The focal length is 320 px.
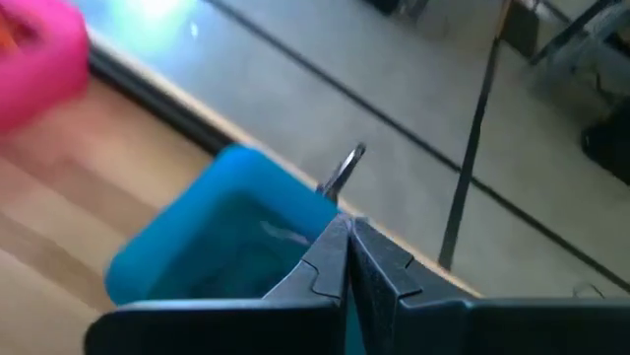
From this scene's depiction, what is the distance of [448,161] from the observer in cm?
183.2

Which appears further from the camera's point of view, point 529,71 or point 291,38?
point 529,71

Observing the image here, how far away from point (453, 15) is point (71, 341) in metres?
3.487

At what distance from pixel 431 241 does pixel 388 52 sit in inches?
53.15

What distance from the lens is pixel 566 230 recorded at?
76.38 inches

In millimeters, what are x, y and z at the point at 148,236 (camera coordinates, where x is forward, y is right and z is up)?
(179, -97, -32)

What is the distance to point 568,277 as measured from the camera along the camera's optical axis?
1729mm

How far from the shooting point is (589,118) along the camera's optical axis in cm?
288.9

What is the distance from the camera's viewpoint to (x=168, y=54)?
57.95 inches

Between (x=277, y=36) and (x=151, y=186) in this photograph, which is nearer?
(x=151, y=186)

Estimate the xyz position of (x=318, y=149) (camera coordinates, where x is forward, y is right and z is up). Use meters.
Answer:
(1.509, -0.013, 0.136)

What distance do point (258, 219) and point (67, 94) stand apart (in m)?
0.186

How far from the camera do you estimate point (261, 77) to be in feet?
5.295

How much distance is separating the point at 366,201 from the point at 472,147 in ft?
3.145

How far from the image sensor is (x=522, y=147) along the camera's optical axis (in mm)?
2228

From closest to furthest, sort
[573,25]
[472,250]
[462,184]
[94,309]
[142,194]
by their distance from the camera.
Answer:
[94,309]
[142,194]
[472,250]
[462,184]
[573,25]

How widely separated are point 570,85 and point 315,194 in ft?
11.508

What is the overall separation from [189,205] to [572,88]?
3608 mm

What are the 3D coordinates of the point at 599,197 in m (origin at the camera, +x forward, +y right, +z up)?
(2.285, 2.011, -0.139)

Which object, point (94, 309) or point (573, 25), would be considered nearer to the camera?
point (94, 309)

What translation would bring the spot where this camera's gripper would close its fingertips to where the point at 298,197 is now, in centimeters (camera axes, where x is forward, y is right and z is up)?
(13.6, -2.8, 0.4)

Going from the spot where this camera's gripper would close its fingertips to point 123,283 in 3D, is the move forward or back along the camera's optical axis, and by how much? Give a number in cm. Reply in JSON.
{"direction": "forward", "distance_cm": 5.9}

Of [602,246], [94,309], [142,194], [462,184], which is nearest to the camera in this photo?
[94,309]

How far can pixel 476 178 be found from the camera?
1.851 meters

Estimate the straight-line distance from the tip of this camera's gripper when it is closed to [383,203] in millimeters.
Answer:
1409

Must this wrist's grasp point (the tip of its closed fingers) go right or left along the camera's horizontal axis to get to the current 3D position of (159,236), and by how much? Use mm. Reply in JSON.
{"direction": "left", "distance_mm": 106}

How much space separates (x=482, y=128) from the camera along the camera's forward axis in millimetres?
2150
